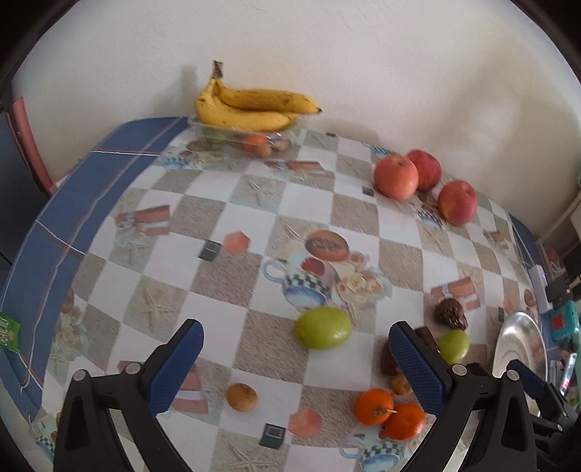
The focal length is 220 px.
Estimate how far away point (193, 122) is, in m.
0.294
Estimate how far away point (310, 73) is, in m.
0.314
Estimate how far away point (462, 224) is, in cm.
31.0
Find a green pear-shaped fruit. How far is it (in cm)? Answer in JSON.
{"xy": [323, 326], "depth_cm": 18.0}
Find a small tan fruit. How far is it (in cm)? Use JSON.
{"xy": [243, 399], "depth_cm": 15.1}
